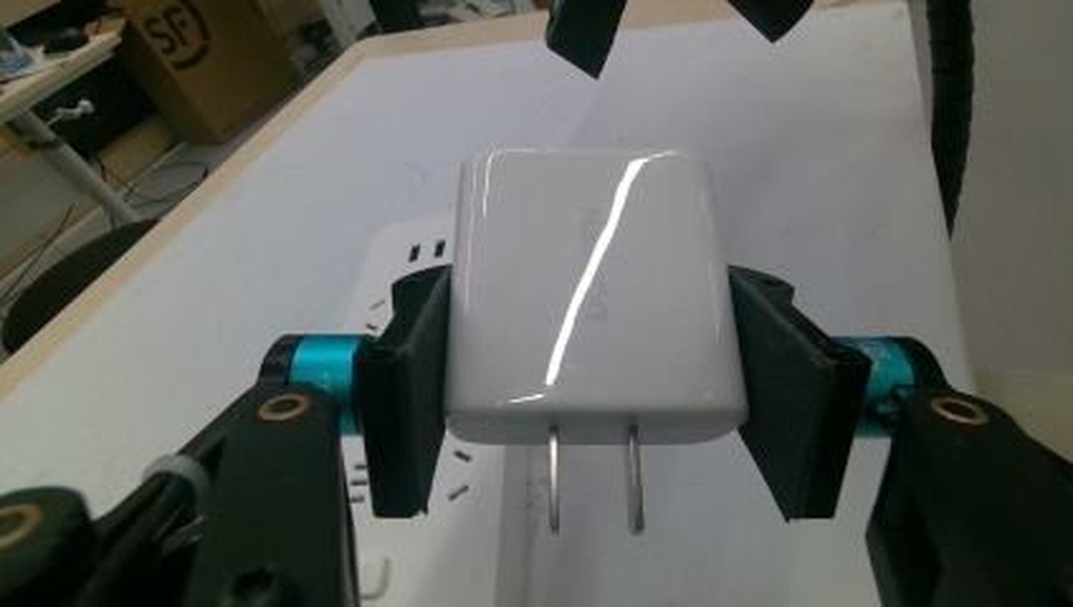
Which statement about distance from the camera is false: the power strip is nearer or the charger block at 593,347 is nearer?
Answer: the power strip is nearer
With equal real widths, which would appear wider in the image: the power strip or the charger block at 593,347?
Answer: the charger block
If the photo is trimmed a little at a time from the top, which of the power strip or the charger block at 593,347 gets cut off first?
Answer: the charger block
